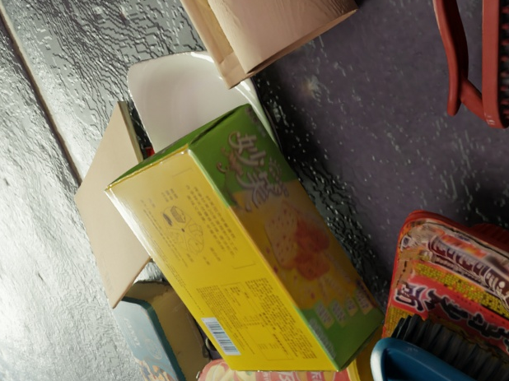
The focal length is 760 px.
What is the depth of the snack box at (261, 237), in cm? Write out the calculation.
Opposite edges: (181, 137), (337, 371)
True size ≈ 23.2 cm
Apparent size = √((337 - 181)² + (371 - 137)²) = 281 px
Depth = focal length × true size / apparent size = 760 × 23.2 / 281 = 62.7 cm
